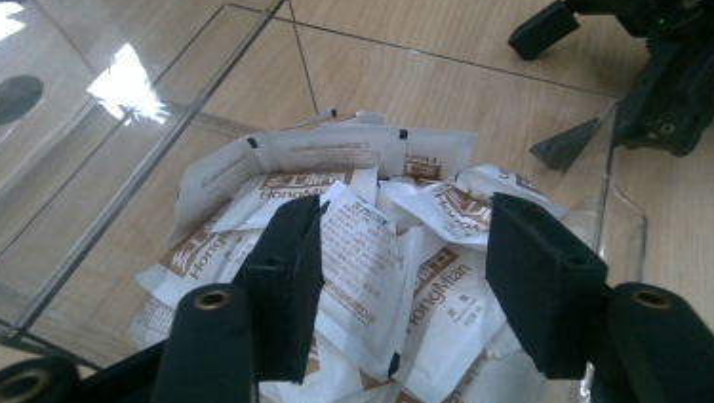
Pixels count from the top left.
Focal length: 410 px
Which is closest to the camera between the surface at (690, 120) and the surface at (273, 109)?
Between the surface at (690, 120) and the surface at (273, 109), the one closer to the camera is the surface at (690, 120).
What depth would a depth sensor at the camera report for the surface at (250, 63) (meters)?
The distance between the lens and the surface at (250, 63) is 0.163 meters.
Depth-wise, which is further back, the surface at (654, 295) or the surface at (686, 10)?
Of the surface at (654, 295) and the surface at (686, 10), the more distant from the viewpoint is the surface at (686, 10).
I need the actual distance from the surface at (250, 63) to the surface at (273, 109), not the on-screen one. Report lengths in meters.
The estimated distance from the surface at (273, 109) to the surface at (250, 63) is 0.125 meters.
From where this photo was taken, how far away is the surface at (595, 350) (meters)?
The depth of the surface at (595, 350) is 0.070 meters.
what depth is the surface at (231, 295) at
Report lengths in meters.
The estimated depth of the surface at (231, 295) from the camera is 0.069 meters.
